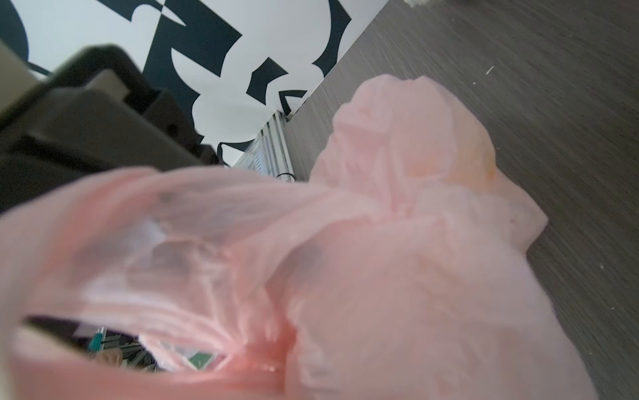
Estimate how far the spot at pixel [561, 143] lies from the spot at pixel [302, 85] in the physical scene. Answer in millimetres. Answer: about 493 millimetres
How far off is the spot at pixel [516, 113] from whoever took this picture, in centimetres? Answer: about 24.1 centimetres
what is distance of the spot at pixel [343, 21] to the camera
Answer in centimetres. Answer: about 47.7 centimetres
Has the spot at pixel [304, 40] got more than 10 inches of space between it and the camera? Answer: yes
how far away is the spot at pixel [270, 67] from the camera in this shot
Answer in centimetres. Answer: about 51.6 centimetres
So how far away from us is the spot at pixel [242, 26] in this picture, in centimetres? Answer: about 44.1 centimetres
